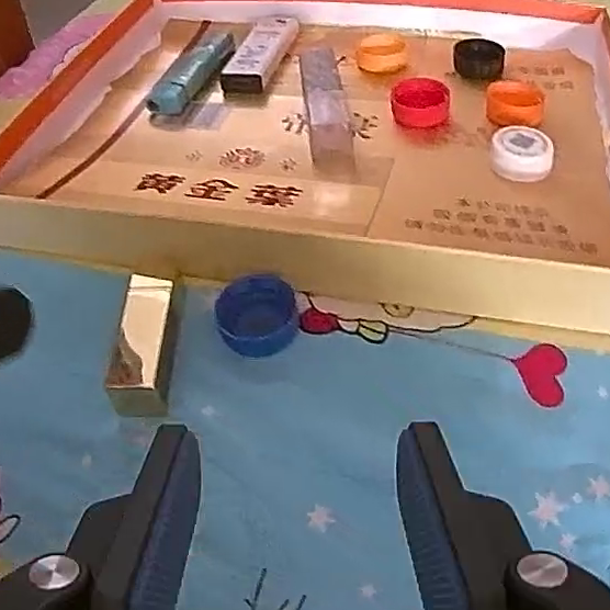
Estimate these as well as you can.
Q1. Would pushing the white cap at pixel (x=520, y=153) toward the blue cap at pixel (x=258, y=306) send it rightward in this image?
(A) yes
(B) no
A1. (B) no

Q2. For a viewer looking at a mirror reflection of this photo, which item sits on the right-hand side, the blue cap at pixel (x=258, y=306) or the white cap at pixel (x=520, y=153)?
(A) the blue cap
(B) the white cap
A2. (A) the blue cap

Q3. Using top-left origin pixel coordinates, which of the blue cap at pixel (x=258, y=306) or the white cap at pixel (x=520, y=153) has the maximum vertical coordinate?
(A) the white cap
(B) the blue cap
A3. (B) the blue cap

